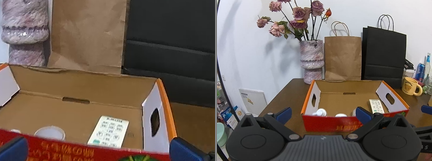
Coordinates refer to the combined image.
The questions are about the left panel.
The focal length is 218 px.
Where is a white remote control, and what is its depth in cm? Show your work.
Position in the image: (109, 131)
Edge pixels: (94, 129), (125, 135)
Size in pixels = √((125 − 94)² + (135 − 129)²) = 32 px
Physical size ≈ 4.8 cm
Distance from the camera = focal length × physical size / size in pixels = 218 × 4.8 / 32 = 32.7 cm
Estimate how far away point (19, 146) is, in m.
0.114
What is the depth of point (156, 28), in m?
0.443
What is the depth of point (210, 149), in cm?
32.0
